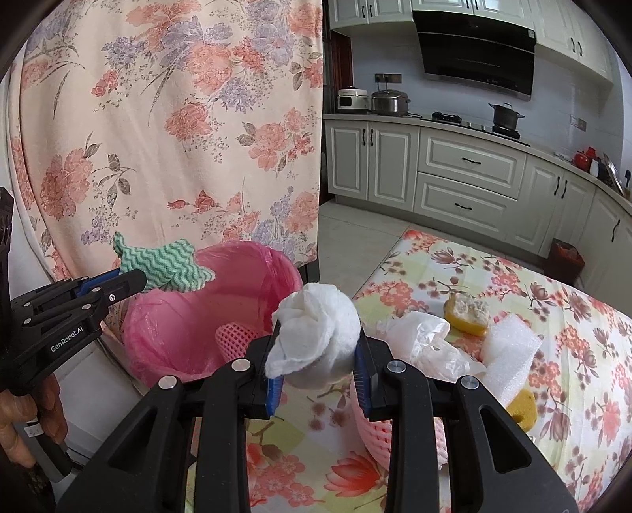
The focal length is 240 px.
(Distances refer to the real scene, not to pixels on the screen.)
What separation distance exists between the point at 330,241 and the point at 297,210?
38.73 inches

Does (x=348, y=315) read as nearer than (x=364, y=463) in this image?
Yes

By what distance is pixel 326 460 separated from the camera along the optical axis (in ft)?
0.59

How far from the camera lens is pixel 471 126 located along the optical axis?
3.784ft

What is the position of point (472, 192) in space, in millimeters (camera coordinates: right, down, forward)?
(1006, -447, 1311)

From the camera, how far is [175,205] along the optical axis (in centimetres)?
37.2

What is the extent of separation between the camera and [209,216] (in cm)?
42.6

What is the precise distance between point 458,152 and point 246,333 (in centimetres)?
154.6

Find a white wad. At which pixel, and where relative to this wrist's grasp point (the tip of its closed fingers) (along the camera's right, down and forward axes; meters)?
(316, 328), offset (-0.001, -0.011, -0.039)

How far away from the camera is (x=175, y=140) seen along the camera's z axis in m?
0.32

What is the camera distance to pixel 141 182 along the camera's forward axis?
0.998 ft

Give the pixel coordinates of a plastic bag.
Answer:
(427, 343)

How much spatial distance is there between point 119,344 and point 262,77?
22.30 inches

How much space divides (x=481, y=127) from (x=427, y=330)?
158.7 cm

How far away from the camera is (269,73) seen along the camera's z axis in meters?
0.40

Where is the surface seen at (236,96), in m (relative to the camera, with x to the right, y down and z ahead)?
(-0.159, -0.321, 0.376)

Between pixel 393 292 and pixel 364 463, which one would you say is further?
pixel 393 292

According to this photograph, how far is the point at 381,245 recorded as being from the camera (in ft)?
5.04

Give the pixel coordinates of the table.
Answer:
(573, 355)
